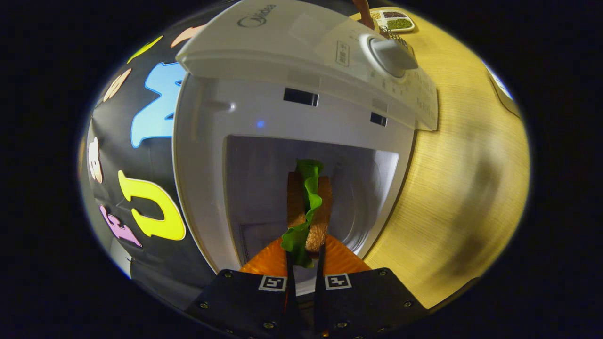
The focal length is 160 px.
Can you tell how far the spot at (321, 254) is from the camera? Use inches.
approximately 3.8 inches
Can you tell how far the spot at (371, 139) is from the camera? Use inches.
approximately 4.5 inches
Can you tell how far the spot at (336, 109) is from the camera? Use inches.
approximately 3.5 inches
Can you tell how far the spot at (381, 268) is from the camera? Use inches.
approximately 2.5 inches
